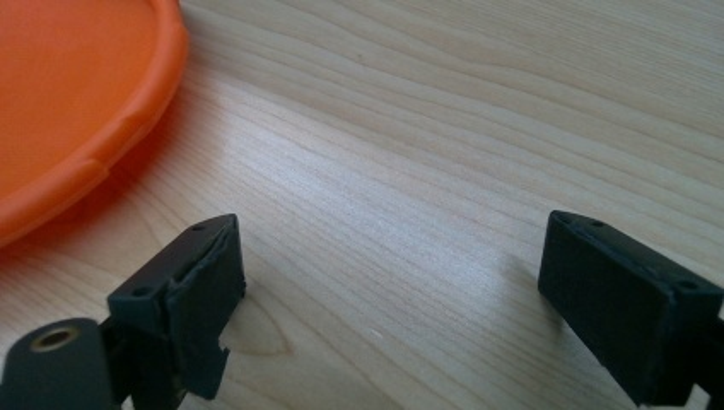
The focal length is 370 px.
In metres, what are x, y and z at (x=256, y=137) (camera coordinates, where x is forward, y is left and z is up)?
(0.128, 0.036, 0.023)

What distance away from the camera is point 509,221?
0.113 m

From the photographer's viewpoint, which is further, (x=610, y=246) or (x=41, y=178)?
(x=41, y=178)

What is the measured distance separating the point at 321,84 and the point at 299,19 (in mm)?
39

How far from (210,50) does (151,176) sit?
60 mm

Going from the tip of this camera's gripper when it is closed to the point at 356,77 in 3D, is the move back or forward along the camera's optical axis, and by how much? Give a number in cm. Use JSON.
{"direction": "forward", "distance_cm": 2.9}

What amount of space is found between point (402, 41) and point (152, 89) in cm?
9.4

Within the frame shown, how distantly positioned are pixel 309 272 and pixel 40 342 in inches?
2.44

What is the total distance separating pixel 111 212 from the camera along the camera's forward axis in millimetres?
116

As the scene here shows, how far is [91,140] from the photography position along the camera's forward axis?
99 millimetres

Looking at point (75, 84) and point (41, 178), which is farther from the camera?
point (75, 84)

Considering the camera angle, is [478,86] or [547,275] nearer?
[547,275]

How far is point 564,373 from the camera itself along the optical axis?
0.094m

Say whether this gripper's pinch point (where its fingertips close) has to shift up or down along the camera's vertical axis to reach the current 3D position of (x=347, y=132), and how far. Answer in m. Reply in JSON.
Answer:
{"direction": "up", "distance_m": 0.032}

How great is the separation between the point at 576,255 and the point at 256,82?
0.119 meters

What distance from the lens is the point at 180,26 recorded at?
121mm

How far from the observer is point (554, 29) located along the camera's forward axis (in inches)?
6.05

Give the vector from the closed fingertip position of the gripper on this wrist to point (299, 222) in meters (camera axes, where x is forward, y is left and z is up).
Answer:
(0.001, 0.028, 0.001)

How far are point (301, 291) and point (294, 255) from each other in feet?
0.036

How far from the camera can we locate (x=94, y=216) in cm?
11.5

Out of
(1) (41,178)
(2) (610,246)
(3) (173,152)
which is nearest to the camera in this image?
(2) (610,246)

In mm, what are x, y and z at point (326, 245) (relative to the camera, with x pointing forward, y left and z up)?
(110, 10, -12)

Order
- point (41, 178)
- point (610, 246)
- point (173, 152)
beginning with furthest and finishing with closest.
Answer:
point (173, 152) → point (41, 178) → point (610, 246)

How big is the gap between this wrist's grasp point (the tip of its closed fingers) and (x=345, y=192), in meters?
0.018

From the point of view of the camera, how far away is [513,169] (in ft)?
0.399

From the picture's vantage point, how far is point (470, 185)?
0.119m

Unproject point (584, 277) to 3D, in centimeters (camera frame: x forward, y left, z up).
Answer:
(7.4, -4.5, -1.5)
